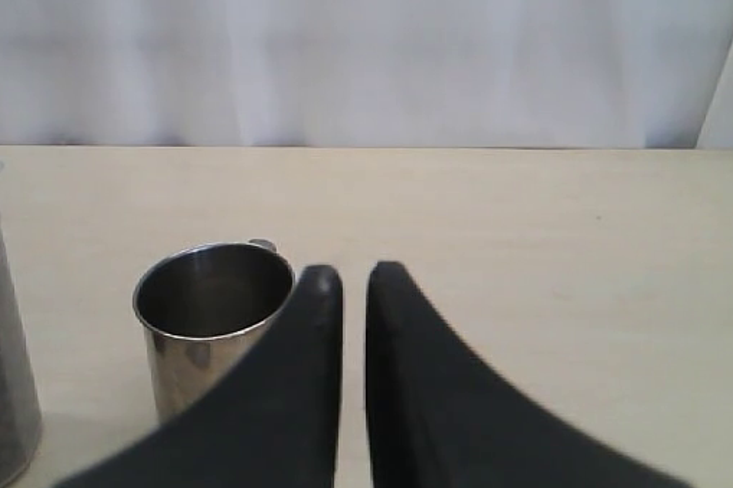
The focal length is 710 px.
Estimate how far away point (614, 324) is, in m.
0.488
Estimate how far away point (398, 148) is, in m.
0.764
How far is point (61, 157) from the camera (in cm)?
75.0
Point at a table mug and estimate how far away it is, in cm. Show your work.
Location: (208, 300)
Opposite edges: (149, 360), (267, 242)
Apparent span = √((267 − 149)² + (360 − 242)²) = 167 px
True span ≈ 8.7 cm
Distance = focal length × true span / apparent span = 710 × 8.7 / 167 = 37.0 cm
